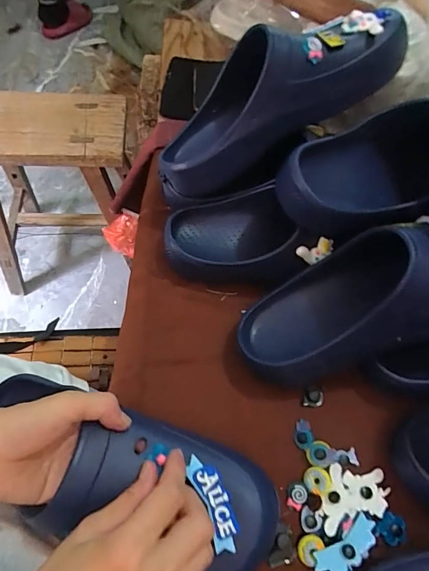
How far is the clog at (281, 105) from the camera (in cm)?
39.0
